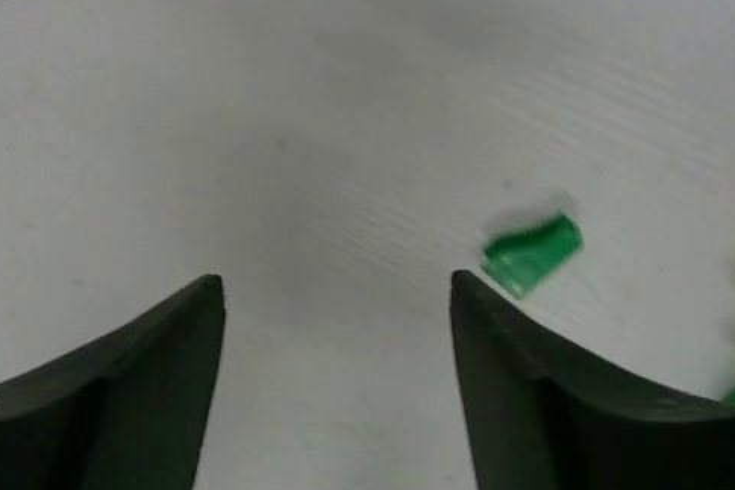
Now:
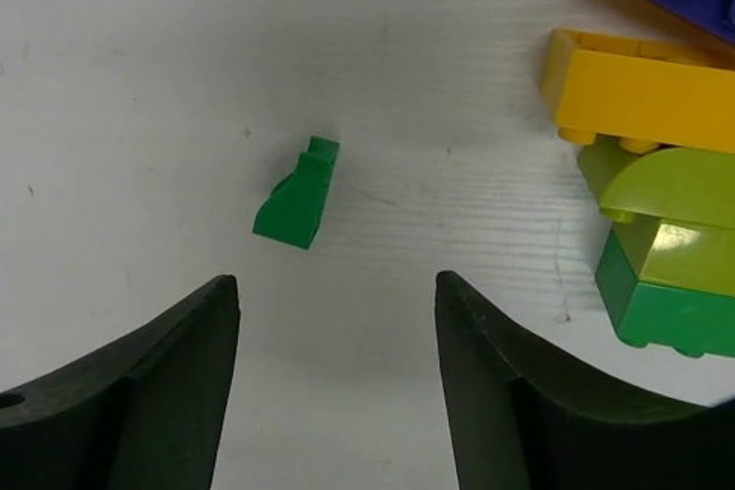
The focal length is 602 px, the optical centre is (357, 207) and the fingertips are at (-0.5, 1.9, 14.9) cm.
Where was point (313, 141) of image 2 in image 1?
[560, 218]
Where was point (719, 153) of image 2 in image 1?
out of view
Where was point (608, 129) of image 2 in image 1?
out of view
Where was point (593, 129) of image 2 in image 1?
out of view
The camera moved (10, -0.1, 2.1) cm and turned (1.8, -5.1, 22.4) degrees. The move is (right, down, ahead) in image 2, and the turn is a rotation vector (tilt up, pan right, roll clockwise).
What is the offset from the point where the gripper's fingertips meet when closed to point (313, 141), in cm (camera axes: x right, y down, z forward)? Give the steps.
Match in image 1: (560, 218)
Lens distortion: small
Without the rotation = (560, 218) rotated by (-1.8, 5.1, -22.4) degrees = (612, 146)
Disparity in x = 612 − 313 = 299 px
Pixels from centre = 612 − 357 = 255 px
Depth = (focal length × move right − pixels from centre × move ahead) / disparity = (602 × 10 − 255 × 2.1) / 299 = (6020 − 535.5) / 299 = 5484.5 / 299 = 18.3 cm
Right of the camera = (x − centre x) × depth / focal length = (313 − 357) × 18.3 / 602 = -1.3 cm
Down from the camera = (y − centre y) × depth / focal length = (141 − 207) × 18.3 / 602 = -2.0 cm
From the fingertips = (right, down, depth) − fingertips = (-1.3, -2.0, 18.3) − (-0.5, 1.9, 14.9) = (-0.8, -3.9, 3.4) cm
Between the fingers? no
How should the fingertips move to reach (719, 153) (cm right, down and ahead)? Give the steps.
Match in image 1: out of view, so can't triangulate
Depth by eye ≈ 14.0 cm
Right of the camera = (x − centre x) × depth / focal length = (719 − 357) × 14.0 / 602 = 8.4 cm
Down from the camera = (y − centre y) × depth / focal length = (153 − 207) × 14.0 / 602 = -1.3 cm
From the fingertips = (right, down, depth) − fingertips = (8.4, -1.3, 14.0) − (-0.5, 1.9, 14.9) = (8.9, -3.2, -0.9) cm
Between the fingers? no
